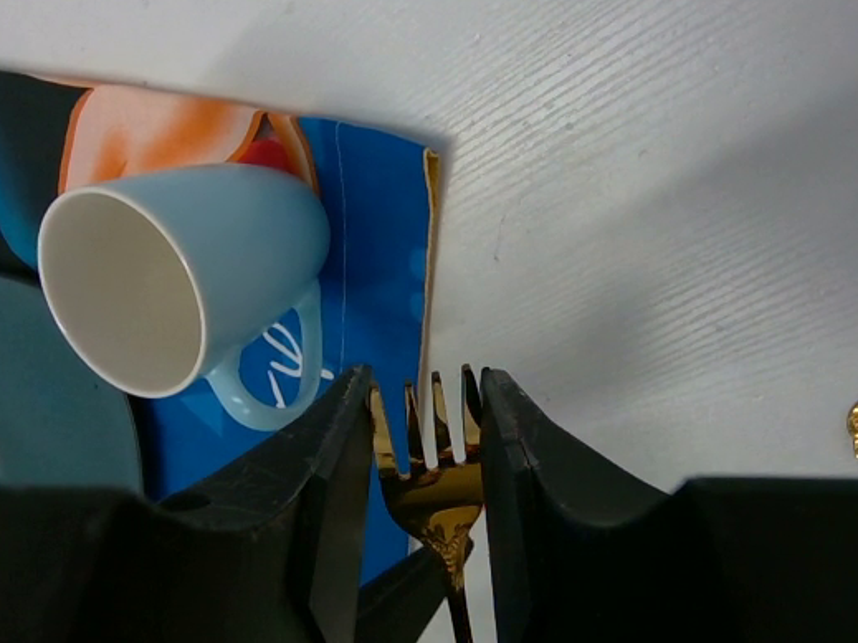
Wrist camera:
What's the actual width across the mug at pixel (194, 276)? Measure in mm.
111 mm.
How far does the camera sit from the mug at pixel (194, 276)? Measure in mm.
217 mm.
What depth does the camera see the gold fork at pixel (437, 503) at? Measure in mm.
159 mm.
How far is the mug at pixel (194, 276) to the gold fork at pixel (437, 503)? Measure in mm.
114 mm.
